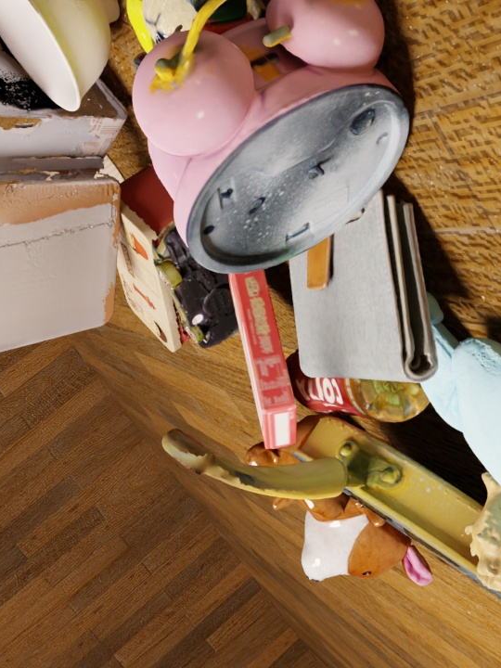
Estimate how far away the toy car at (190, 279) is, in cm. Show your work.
Edge pixels: (171, 225), (220, 343)
Real size: about 11.0 cm
Size in the image = sqrt((220 - 171)^2 + (343 - 225)^2) = 128 px
Focal length: about 850 px
Distance = focal length * real size / size in the image = 850 * 11.0 / 128 = 73.0 cm
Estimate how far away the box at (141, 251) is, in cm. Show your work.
Edge pixels: (149, 166), (170, 351)
Real size: about 17.3 cm
Size in the image = sqrt((170 - 149)^2 + (351 - 166)^2) = 186 px
Distance = focal length * real size / size in the image = 850 * 17.3 / 186 = 79.1 cm
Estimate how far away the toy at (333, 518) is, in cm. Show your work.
Edge pixels: (312, 414), (419, 585)
Real size: about 19.2 cm
Size in the image = sqrt((419 - 312)^2 + (585 - 414)^2) = 202 px
Distance = focal length * real size / size in the image = 850 * 19.2 / 202 = 80.8 cm
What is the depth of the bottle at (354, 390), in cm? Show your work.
Edge pixels: (288, 371), (427, 407)
Real size: about 10.4 cm
Size in the image = sqrt((427 - 288)^2 + (407 - 371)^2) = 144 px
Distance = focal length * real size / size in the image = 850 * 10.4 / 144 = 61.4 cm
